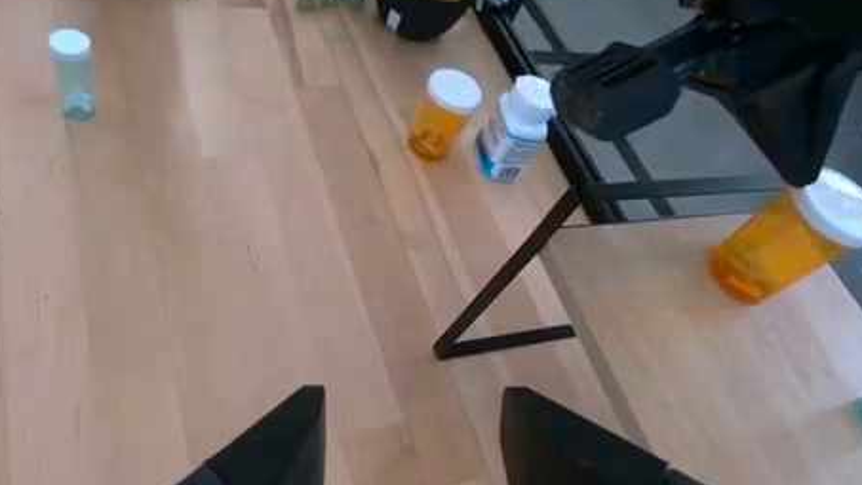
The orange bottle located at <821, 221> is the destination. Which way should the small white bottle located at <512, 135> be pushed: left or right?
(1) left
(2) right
2

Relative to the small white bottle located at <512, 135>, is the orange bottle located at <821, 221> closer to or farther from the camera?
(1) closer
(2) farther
1

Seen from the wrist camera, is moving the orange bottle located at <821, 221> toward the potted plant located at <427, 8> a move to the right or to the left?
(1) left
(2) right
1

